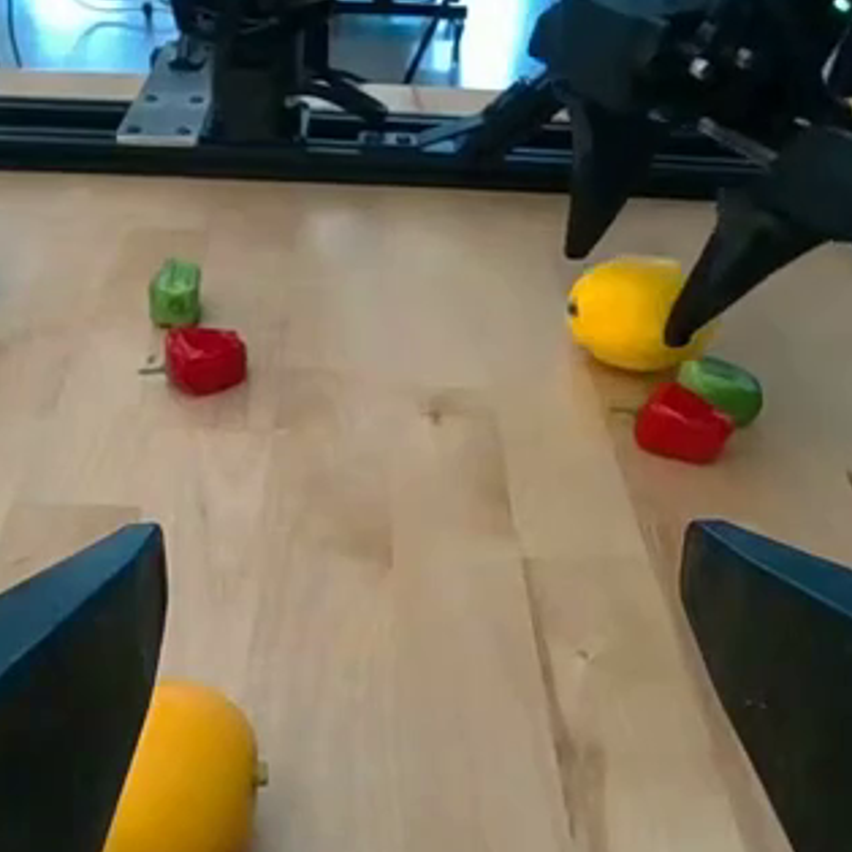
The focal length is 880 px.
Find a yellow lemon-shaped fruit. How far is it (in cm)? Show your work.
Location: (625, 291)
Endpoints: (639, 259), (639, 370)
Apparent span = 370 − 259 = 111 px
True span ≈ 4.9 cm
Distance from the camera = focal length × true span ÷ apparent span = 880 × 4.9 ÷ 111 = 38.8 cm
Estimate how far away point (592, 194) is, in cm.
40.4
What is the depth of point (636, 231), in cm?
52.1
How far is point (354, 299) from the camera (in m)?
0.45
